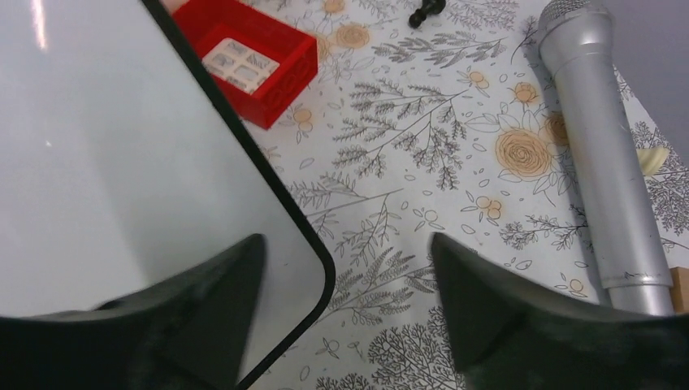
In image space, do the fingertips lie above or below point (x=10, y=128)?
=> below
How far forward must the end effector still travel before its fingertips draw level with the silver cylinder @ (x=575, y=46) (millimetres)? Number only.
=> 152
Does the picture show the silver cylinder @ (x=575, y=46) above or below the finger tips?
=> above
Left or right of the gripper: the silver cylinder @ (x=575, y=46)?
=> right
